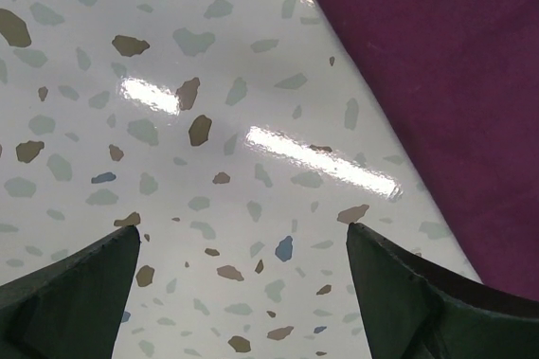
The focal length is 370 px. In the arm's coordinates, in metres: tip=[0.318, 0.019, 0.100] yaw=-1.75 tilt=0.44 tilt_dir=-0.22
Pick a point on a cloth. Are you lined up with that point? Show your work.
Cloth: at (445, 22)
Spot straight below the gripper: (246, 151)
Gap right in the image ≈ 0.108 m
Gap up in the image ≈ 0.076 m
Image right, in the arm's axes = (cos(yaw), sin(yaw)) = (cos(-1.75), sin(-1.75)) = (-0.178, -0.984)
Image up, in the arm's axes = (-sin(yaw), cos(yaw)) = (0.984, -0.178)
Move = gap right · image right + gap up · image up = 0.108 · (-0.178, -0.984) + 0.076 · (0.984, -0.178) = (0.056, -0.120) m
New position = tip + move = (0.318, 0.019) + (0.056, -0.120) = (0.374, -0.101) m
Distance to move = √(0.056² + (-0.120)²) = 0.132 m
Lined up (within 0.02 m)? 0.132 ≥ 0.02, so no
